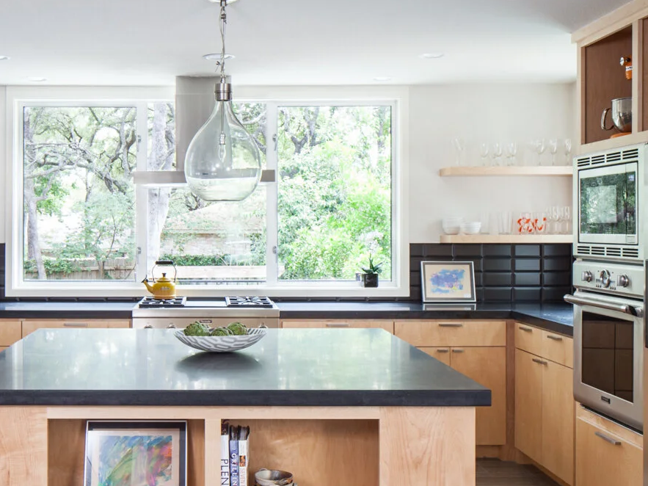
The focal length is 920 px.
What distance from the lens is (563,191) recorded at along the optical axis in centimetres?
653

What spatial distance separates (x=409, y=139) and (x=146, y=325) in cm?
224

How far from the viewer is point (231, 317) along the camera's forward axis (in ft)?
17.9

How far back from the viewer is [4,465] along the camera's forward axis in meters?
2.61

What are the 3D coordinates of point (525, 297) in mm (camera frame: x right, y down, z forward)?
(1363, 380, 6481)

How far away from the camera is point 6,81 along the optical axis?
597cm

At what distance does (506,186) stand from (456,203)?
353 mm

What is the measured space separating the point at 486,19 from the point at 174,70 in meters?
2.02

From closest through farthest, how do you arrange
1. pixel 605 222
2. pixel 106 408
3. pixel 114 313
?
pixel 106 408 < pixel 605 222 < pixel 114 313

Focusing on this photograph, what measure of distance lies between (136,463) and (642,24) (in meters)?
2.90

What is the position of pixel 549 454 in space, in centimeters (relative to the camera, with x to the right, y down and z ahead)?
(121, 114, 510)

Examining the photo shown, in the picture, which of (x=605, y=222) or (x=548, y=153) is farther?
(x=548, y=153)

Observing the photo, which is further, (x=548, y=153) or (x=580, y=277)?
(x=548, y=153)

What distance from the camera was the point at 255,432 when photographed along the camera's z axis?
303cm

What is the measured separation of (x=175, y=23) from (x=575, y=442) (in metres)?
2.85

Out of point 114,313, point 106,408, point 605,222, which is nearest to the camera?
point 106,408

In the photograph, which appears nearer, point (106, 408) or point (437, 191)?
point (106, 408)

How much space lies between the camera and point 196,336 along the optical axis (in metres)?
3.33

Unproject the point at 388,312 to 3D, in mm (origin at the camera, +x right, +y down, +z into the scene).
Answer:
(388, 427, 5705)

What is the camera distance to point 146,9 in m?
4.24

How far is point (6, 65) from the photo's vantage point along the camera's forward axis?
17.8ft

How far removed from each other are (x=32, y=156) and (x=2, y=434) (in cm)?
402

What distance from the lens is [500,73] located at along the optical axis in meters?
6.09
